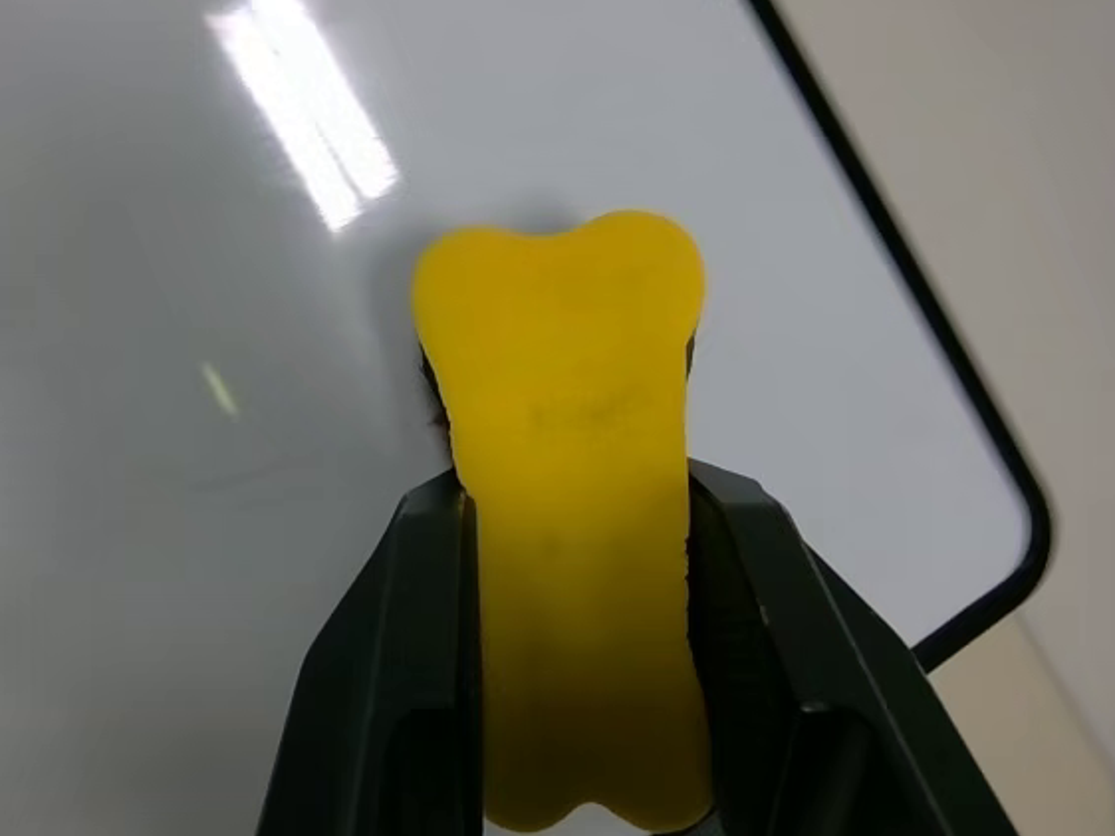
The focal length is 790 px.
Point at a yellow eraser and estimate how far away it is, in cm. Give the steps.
Location: (552, 334)
Edge pixels: (557, 236), (565, 815)
Size in the image = √((565 − 557)² + (815 − 236)²) = 579 px
Actual size ≈ 6.7 cm
Depth = focal length × actual size / size in the image = 790 × 6.7 / 579 = 9.1 cm
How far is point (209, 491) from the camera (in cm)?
10.5
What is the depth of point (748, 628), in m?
0.071
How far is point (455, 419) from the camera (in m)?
0.091
